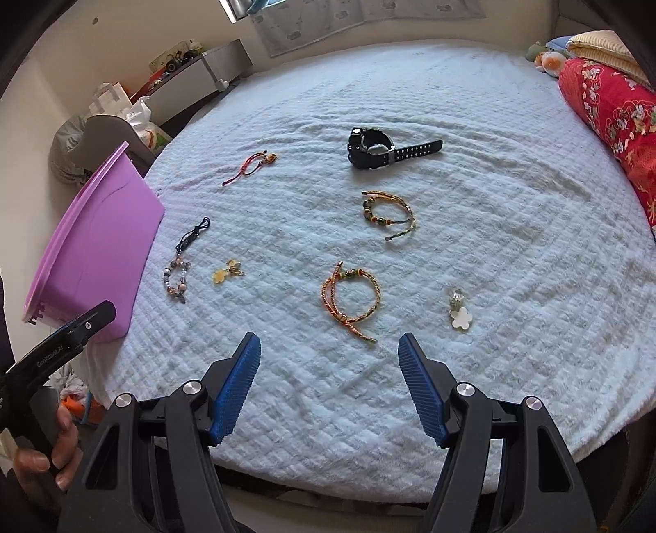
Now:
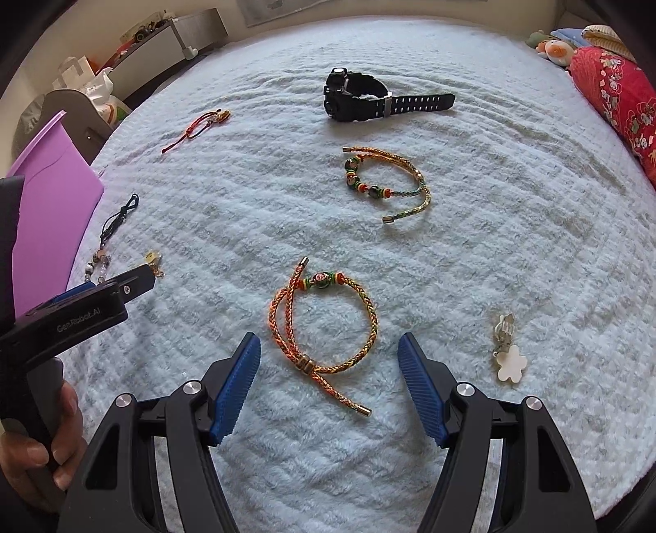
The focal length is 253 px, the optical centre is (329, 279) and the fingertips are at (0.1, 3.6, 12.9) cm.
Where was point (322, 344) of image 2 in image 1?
[350, 306]
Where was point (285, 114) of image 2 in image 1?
[320, 162]
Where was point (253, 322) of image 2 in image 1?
[311, 297]
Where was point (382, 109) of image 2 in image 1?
[388, 159]
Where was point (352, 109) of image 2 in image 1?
[367, 161]
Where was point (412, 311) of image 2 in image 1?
[400, 287]
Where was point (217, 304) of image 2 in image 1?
[287, 289]
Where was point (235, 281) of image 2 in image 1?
[299, 276]
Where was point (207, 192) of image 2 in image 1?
[271, 220]
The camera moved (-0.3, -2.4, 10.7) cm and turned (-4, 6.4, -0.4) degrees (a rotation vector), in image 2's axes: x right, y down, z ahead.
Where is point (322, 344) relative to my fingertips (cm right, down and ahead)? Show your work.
In image 1: (350, 306)
Lens distortion: small
With the camera's turn undone = (350, 306) rotated by (4, -6.4, 0.4) degrees = (322, 288)
Disparity in y = 288 - 344 = -56 px
Pixels from centre = 288 - 279 = 9 px
Depth = (focal length * move down - pixels from centre * move ahead) / disparity = (253 * (-2.4) - 9 * 10.7) / (-56) = (-607.2 - 96.3) / (-56) = -703.5 / (-56) = 12.6 cm
Right of the camera = (x - centre x) * depth / focal length = (322 - 329) * 12.6 / 253 = -0.3 cm
Down from the camera = (y - centre y) * depth / focal length = (344 - 279) * 12.6 / 253 = 3.2 cm
From the fingertips = (right, down, depth) - fingertips = (-0.3, 3.2, 12.6) - (0.1, 3.6, 12.9) = (-0.4, -0.4, -0.3) cm
Would the fingertips close on that exact spot? yes
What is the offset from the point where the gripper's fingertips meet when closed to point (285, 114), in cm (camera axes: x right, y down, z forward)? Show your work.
In image 1: (320, 162)
Lens distortion: too large to triangulate
Depth by eye ~ 23.0 cm
Right of the camera ~ -4.7 cm
Down from the camera ~ -18.0 cm
From the fingertips = (right, down, depth) - fingertips = (-4.7, -18.0, 23.0) - (0.1, 3.6, 12.9) = (-4.8, -21.6, 10.1) cm
Would the fingertips close on that exact spot? no
